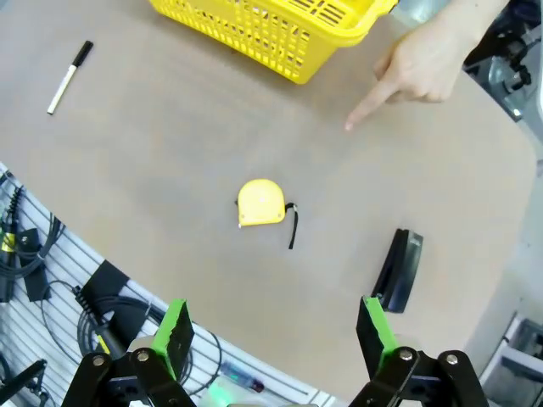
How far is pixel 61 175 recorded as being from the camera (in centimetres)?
38.5

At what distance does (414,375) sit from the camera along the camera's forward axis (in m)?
0.083

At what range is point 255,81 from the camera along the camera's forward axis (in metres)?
0.415

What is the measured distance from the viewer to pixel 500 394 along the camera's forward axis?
4.485 feet

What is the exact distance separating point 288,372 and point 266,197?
0.252m

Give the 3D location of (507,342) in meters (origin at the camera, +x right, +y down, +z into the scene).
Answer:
(1.479, 0.824, 1.382)

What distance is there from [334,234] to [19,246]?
24.51 inches

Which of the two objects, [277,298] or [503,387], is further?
[503,387]

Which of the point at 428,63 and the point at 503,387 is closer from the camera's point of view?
the point at 428,63

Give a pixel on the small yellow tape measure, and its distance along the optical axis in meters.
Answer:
[261, 203], 0.385 meters

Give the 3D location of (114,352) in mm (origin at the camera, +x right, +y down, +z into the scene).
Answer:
(-284, 255, 466)

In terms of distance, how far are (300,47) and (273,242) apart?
0.244 meters

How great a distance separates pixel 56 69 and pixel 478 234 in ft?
2.508

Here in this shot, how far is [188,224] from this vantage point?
1.308 feet

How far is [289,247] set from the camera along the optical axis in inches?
15.63

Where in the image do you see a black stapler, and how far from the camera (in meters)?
(399, 269), 0.378 meters

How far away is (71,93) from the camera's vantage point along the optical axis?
0.391 m

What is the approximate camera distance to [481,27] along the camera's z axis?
23.7 cm

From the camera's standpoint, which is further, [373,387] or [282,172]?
[282,172]
